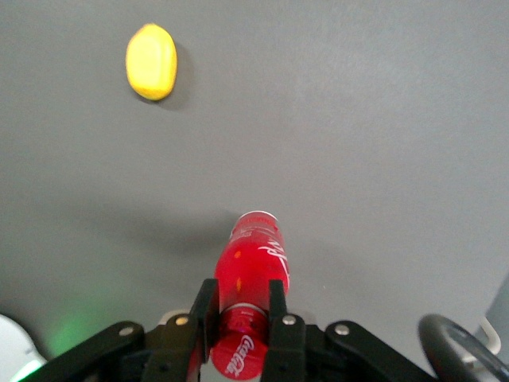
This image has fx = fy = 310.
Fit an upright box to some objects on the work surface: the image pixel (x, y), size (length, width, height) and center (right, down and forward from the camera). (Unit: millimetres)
- yellow lemon: [151, 60], [79, 52, 44], [-116, -149, 360] mm

